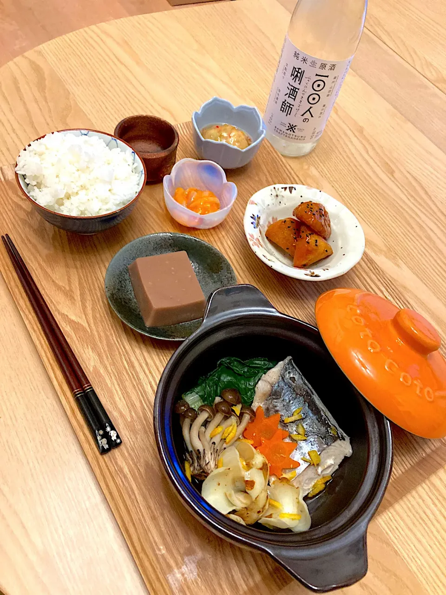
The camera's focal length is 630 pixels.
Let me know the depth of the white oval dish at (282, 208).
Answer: Looks like 0.615 meters.
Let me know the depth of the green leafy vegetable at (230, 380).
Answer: Looks like 0.497 meters.
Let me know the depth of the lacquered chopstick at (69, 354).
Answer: Looks like 0.500 meters.
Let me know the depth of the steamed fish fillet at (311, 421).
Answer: Looks like 0.496 meters.
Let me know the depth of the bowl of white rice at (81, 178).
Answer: Looks like 0.552 meters.
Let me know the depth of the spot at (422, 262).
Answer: Looks like 0.632 meters.
